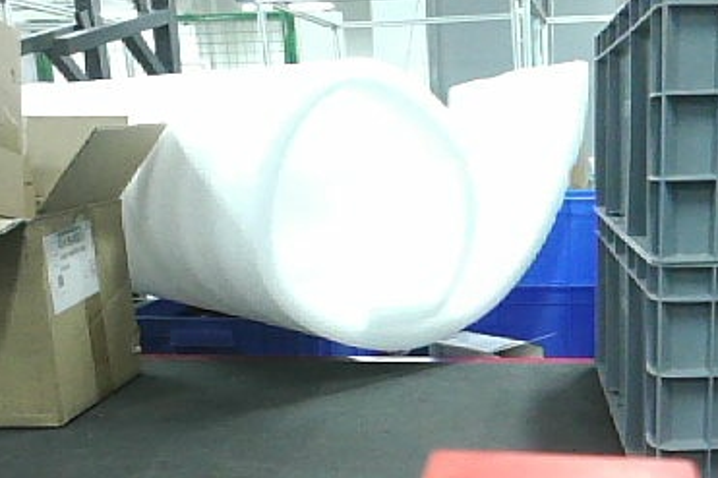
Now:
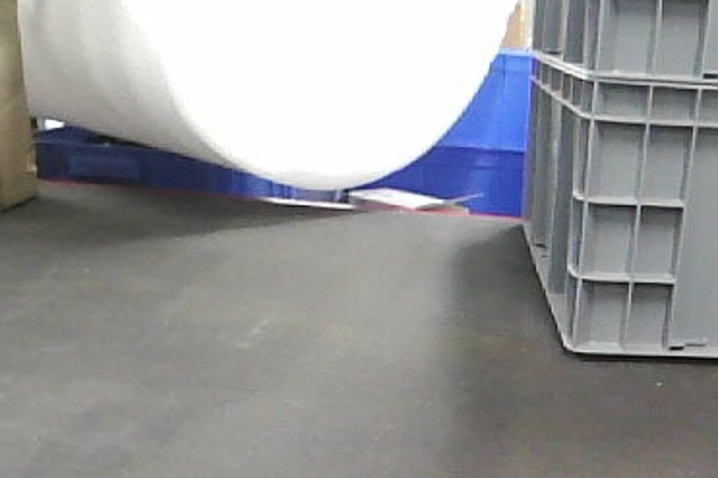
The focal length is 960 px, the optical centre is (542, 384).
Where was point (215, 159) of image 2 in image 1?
[303, 330]
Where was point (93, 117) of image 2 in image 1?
[191, 295]
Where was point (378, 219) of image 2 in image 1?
[457, 372]
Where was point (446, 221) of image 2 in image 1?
[522, 368]
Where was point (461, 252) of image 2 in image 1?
[538, 404]
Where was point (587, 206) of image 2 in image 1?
[660, 380]
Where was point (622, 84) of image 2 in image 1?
[685, 267]
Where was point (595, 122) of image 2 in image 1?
[662, 303]
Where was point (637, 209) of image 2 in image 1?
[710, 381]
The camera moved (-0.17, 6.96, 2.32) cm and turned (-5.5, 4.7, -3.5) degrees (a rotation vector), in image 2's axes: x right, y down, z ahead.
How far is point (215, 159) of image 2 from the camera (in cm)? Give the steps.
Match in image 1: (303, 330)
Lens distortion: small
Without the rotation = (303, 330) rotated by (5.5, -4.7, 3.5) degrees = (221, 217)
Shift in y = 217 - 159 = 58 px
Pixels from centre = 217 - 384 = -167 px
Depth = (focal length · move down - pixels from centre · move ahead) / shift = (960 · 6.96 - (-167) · 2.32) / 58 = (6681.6 - (-387.44)) / 58 = 7069.04 / 58 = 121.9 cm
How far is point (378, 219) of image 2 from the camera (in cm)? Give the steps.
Match in image 1: (457, 372)
Lens distortion: small
Without the rotation = (457, 372) rotated by (5.5, -4.7, 3.5) degrees = (380, 271)
Shift in y = 271 - 219 = 52 px
Pixels from centre = 271 - 384 = -113 px
Depth = (focal length · move down - pixels from centre · move ahead) / shift = (960 · 6.96 - (-113) · 2.32) / 52 = (6681.6 - (-262.16)) / 52 = 6943.76 / 52 = 133.5 cm
